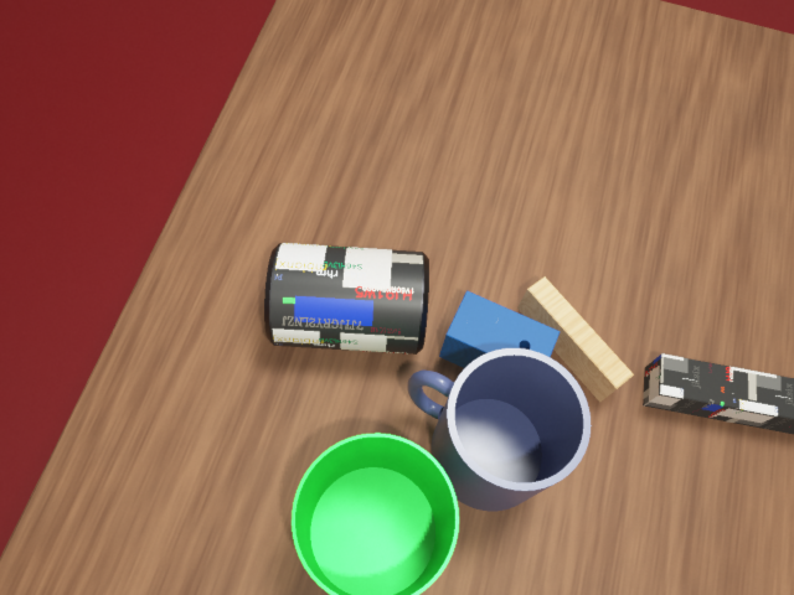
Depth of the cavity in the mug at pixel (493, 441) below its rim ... 10.3 centimetres
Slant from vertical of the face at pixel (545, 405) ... 0 degrees
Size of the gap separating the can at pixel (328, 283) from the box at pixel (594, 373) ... 7.4 centimetres
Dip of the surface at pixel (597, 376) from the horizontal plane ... 89 degrees
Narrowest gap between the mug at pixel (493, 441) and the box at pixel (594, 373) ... 4.8 centimetres
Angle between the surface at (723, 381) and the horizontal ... 0 degrees
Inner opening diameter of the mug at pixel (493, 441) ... 7.5 centimetres
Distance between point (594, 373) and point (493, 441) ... 8.7 centimetres
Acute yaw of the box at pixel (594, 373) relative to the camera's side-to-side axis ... 53 degrees
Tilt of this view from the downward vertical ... 23 degrees
